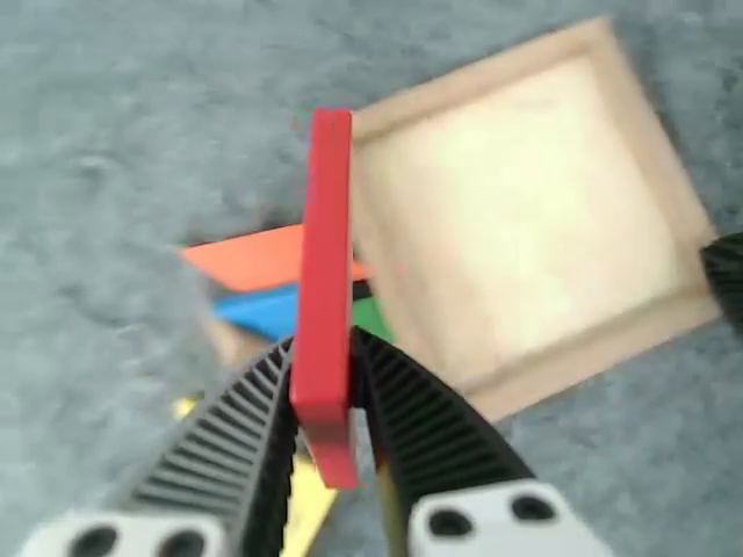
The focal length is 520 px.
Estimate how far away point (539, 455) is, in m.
0.202
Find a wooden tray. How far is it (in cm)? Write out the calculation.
Position in the image: (532, 226)
Edges: (456, 71), (595, 372)
Apparent size = sqrt((595 - 456)^2 + (372 - 71)^2) = 332 px
Real size ≈ 12.7 cm
Distance from the camera = focal length * real size / apparent size = 520 * 12.7 / 332 = 19.9 cm
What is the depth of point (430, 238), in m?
0.204
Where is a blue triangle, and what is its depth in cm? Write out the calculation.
Position in the image: (267, 312)
Edges: (254, 293), (262, 335)
Apparent size = sqrt((262 - 254)^2 + (335 - 293)^2) = 43 px
Real size ≈ 1.6 cm
Distance from the camera = focal length * real size / apparent size = 520 * 1.6 / 43 = 19.3 cm
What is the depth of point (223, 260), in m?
0.198
